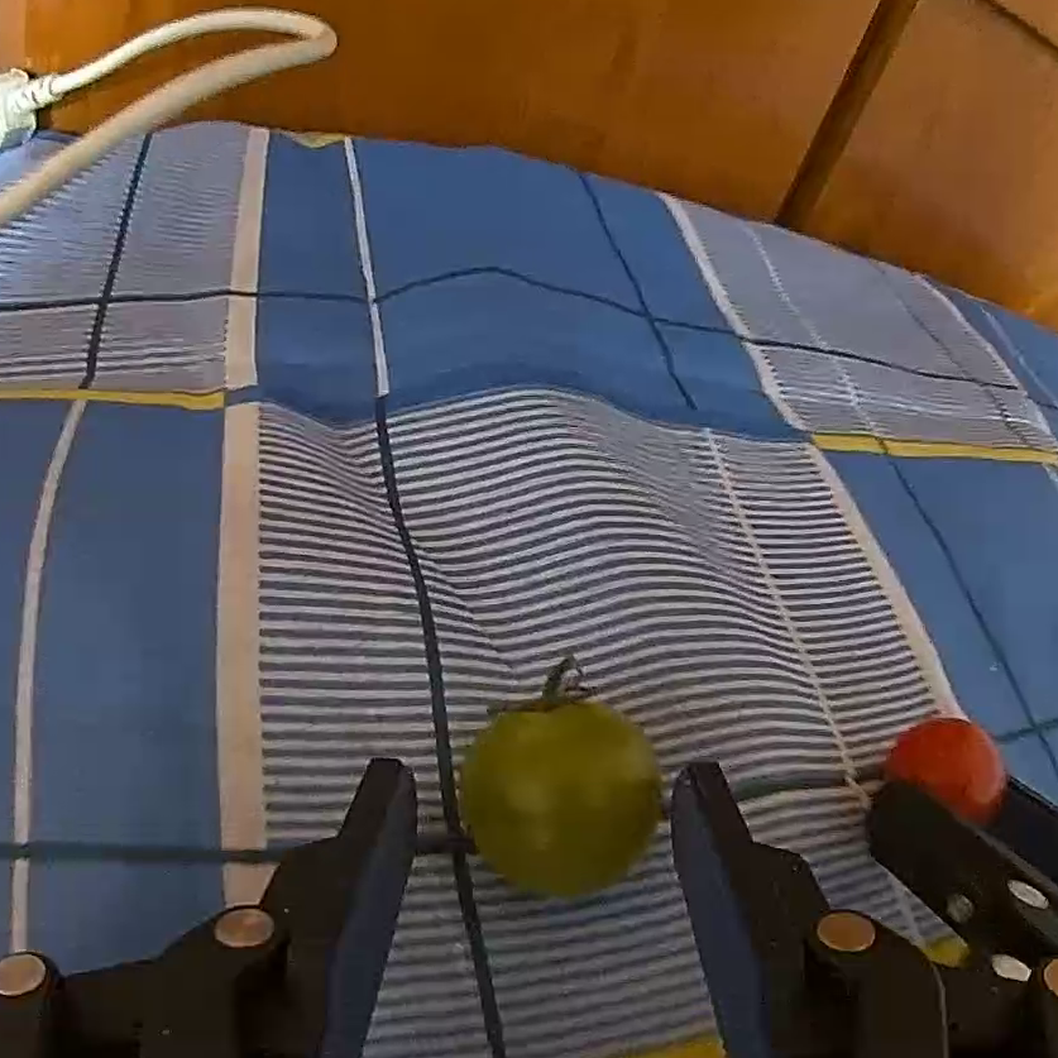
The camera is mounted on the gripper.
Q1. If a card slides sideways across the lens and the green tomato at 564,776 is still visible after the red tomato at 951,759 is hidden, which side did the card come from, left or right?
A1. right

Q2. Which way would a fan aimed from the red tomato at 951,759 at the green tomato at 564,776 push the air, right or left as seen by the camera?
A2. left

